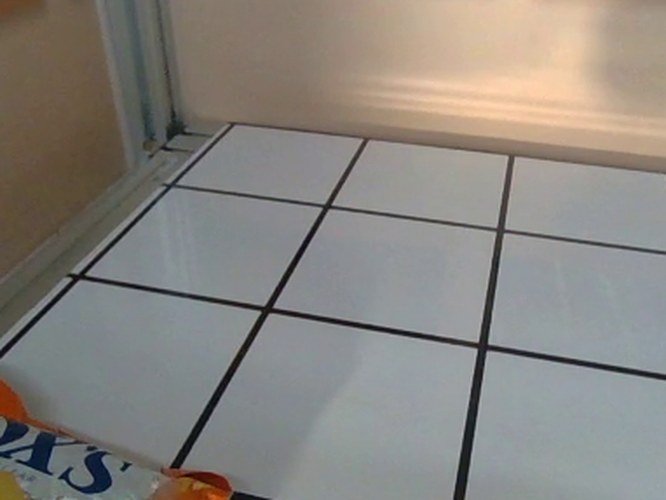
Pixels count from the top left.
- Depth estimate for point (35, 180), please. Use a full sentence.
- The camera sees point (35, 180) at a depth of 43.2 cm.
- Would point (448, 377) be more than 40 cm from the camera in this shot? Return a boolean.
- False
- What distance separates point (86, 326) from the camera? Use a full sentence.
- Along the camera's viewing axis, point (86, 326) is 31.3 cm out.
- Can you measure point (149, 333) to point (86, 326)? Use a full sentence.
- The direct distance between point (149, 333) and point (86, 326) works out to 3.0 cm.
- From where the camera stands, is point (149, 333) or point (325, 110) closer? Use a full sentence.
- Of point (149, 333) and point (325, 110), nearest the camera position is point (149, 333).
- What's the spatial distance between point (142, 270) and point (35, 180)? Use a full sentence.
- distance from point (142, 270) to point (35, 180) is roughly 13.4 cm
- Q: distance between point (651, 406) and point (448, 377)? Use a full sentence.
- A straight line from point (651, 406) to point (448, 377) would be 8.0 cm long.
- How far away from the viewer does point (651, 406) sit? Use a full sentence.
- The estimated depth of point (651, 406) from the camera is 26.6 cm.
